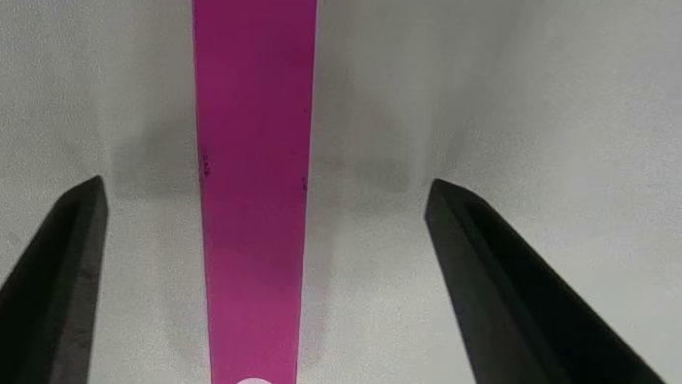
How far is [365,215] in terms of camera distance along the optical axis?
136mm

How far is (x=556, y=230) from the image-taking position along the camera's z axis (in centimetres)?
14.6

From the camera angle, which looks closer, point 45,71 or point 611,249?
point 45,71

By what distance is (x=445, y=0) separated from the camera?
11.6 cm

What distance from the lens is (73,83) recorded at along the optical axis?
0.364 feet

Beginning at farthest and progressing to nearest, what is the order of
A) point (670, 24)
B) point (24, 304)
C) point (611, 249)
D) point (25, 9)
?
point (611, 249), point (670, 24), point (25, 9), point (24, 304)

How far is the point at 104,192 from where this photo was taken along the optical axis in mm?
115

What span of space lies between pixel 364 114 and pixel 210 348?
6.0 cm

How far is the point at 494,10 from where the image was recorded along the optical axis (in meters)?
0.12

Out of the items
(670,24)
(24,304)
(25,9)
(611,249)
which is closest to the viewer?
(24,304)

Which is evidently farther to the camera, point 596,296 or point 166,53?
point 596,296

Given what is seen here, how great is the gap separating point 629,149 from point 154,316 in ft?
0.35

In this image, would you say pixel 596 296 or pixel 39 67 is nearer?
pixel 39 67

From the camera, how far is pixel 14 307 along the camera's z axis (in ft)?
0.27

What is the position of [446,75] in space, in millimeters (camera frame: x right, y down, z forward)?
(19, -21, 123)

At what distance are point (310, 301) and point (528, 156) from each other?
5.6cm

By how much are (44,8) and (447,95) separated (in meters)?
0.07

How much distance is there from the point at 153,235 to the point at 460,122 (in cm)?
6.7

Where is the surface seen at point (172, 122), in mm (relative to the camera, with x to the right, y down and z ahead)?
(-32, -14, 118)

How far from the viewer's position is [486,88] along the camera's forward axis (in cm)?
12.6

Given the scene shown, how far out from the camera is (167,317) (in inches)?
5.58

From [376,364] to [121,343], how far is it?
0.06m

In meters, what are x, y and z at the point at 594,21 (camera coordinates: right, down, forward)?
(0.044, -0.030, 0.123)
